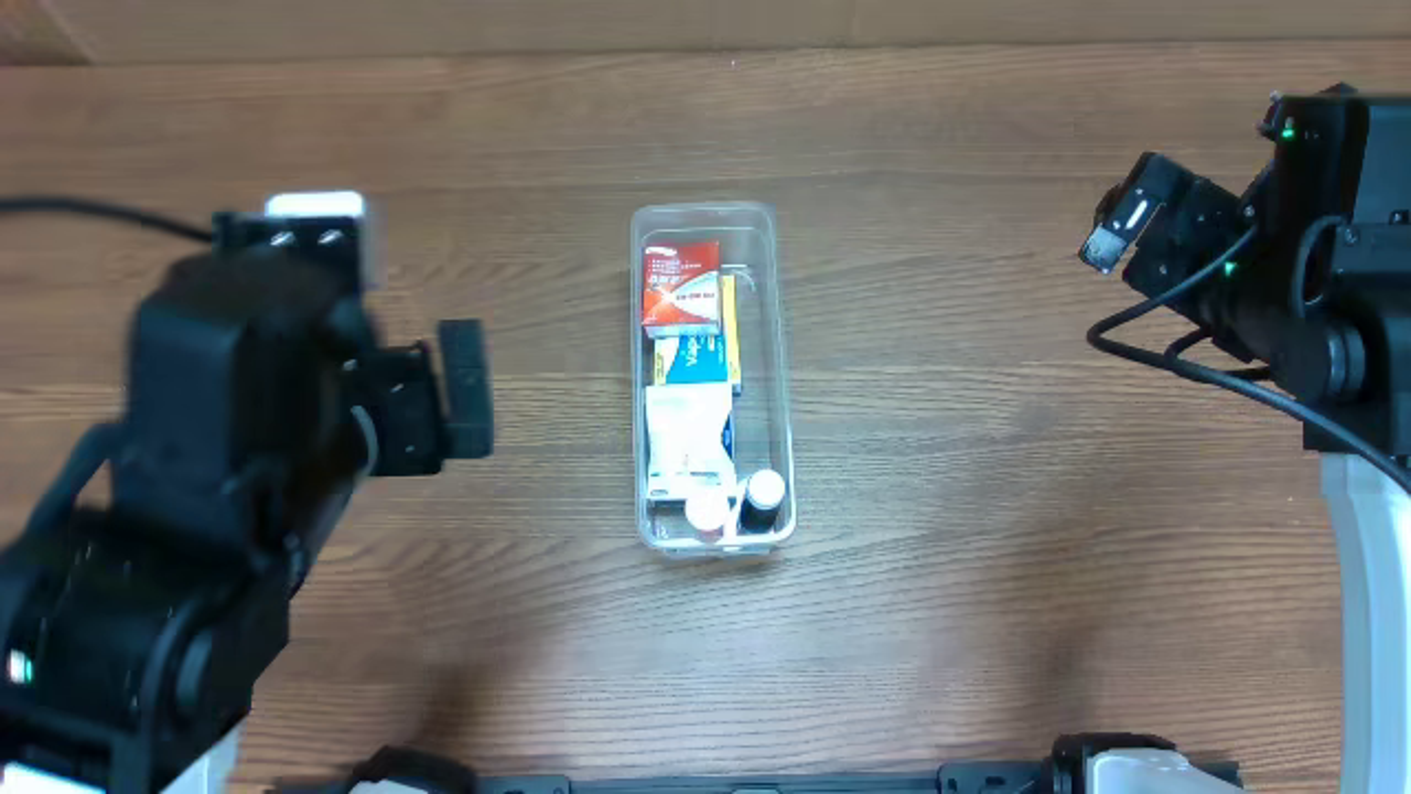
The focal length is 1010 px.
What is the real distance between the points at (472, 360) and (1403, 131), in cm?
40.6
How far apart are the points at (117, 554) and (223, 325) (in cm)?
7.9
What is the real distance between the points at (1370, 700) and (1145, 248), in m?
0.248
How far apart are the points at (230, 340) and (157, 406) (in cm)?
3.7
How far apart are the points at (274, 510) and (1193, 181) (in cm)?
47.0
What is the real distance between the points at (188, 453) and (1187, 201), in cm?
48.5
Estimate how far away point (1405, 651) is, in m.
0.375
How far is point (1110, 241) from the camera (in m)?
0.566
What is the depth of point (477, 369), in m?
0.477
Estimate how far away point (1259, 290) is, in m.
0.464
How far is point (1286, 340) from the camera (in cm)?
40.6
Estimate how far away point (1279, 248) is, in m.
0.477
